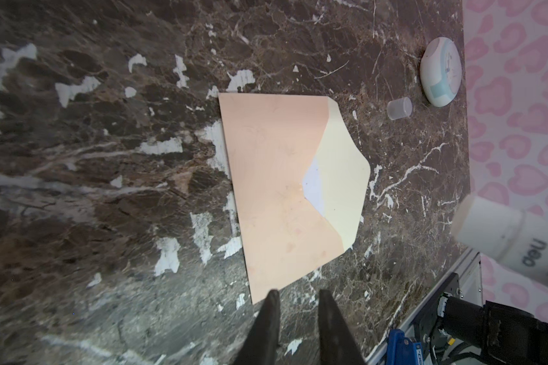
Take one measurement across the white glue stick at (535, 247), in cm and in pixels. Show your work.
Real span ≈ 2.3 cm
Edges: (526, 276), (545, 221)
Apparent span = √((545 − 526)² + (276 − 221)²) = 58 px
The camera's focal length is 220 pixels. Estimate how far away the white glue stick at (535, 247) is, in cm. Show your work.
Depth = focal length × real span ÷ apparent span = 220 × 2.3 ÷ 58 = 8.7 cm
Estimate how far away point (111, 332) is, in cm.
12.6
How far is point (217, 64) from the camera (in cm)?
16.6
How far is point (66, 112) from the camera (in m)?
0.12
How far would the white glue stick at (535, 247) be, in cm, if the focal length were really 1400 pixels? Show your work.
Depth = focal length × real span ÷ apparent span = 1400 × 2.3 ÷ 58 = 55.5 cm
